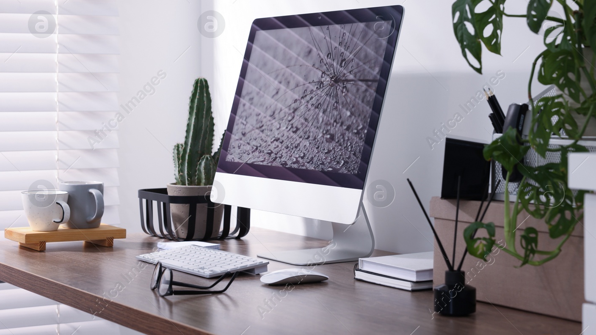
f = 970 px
### Estimate how far from the lens the monitor stand is.
(A) 29.8 feet
(B) 6.9 feet
(C) 14.3 feet
B

### Does the camera see the spot at pixel [185, 155] from a shorter distance than the black diffuser bottle seen at [454, 275]?
(A) No
(B) Yes
A

### Please tell me the depth of the white keyboard as seen from the camera.
(A) 8.9 feet
(B) 6.2 feet
B

### Has the wooden tray got more than 4 feet of space between it and the camera?
(A) Yes
(B) No
A

